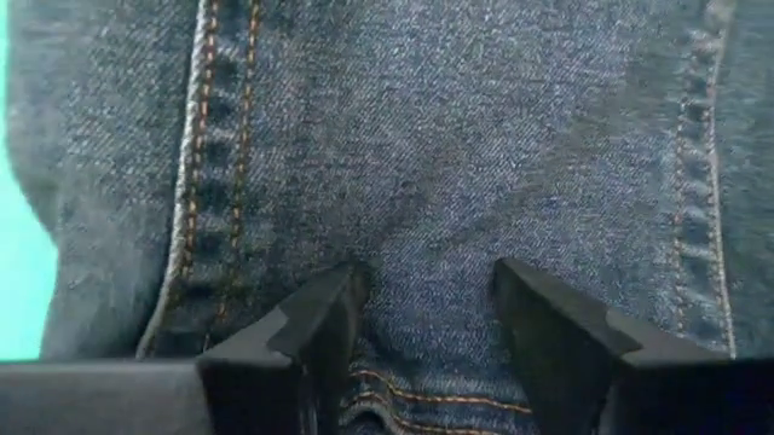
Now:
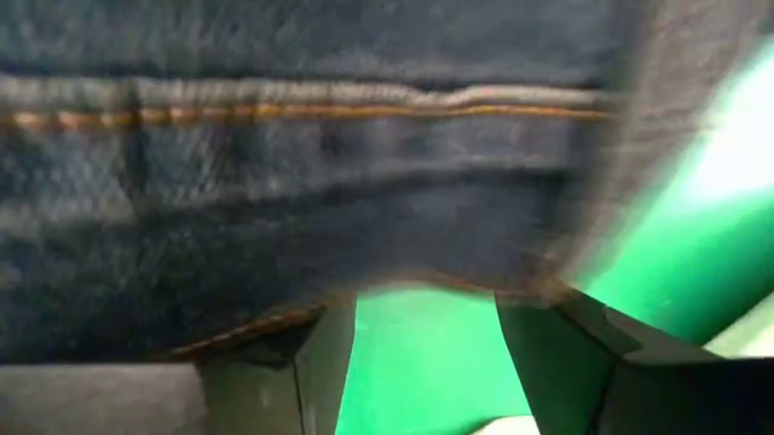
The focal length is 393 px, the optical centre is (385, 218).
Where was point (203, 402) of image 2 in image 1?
on the gripper
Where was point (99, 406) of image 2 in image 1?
on the gripper
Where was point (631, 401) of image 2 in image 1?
on the gripper
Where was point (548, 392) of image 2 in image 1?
on the gripper
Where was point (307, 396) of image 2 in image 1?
on the gripper
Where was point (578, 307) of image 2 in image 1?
on the gripper
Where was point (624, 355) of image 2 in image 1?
on the gripper
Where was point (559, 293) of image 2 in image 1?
on the gripper
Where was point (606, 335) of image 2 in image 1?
on the gripper
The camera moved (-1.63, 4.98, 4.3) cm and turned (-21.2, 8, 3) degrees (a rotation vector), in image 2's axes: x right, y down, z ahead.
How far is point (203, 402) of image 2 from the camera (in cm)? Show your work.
Same point in image 1: it moves with the camera, so can't triangulate
Estimated depth: about 3.5 cm
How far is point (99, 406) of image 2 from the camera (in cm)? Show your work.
Same point in image 1: it moves with the camera, so can't triangulate
Estimated depth: about 3.5 cm
